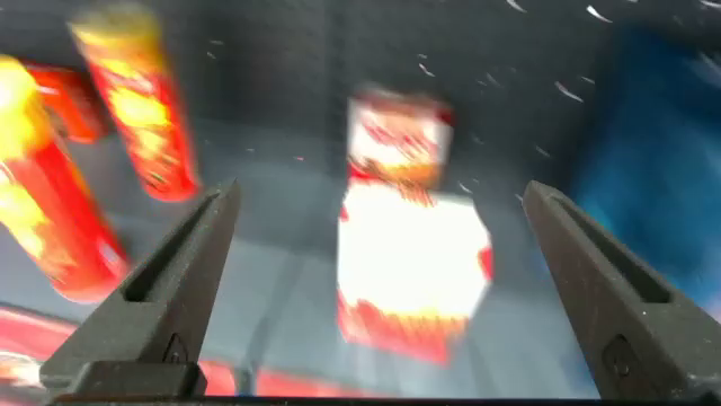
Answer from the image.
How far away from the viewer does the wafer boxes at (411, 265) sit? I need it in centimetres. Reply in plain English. 30.7 cm or so.
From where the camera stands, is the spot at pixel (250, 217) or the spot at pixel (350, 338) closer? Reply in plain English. It's the spot at pixel (350, 338).
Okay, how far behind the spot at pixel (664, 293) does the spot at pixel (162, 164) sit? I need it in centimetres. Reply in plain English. Around 36.3 cm, I think.
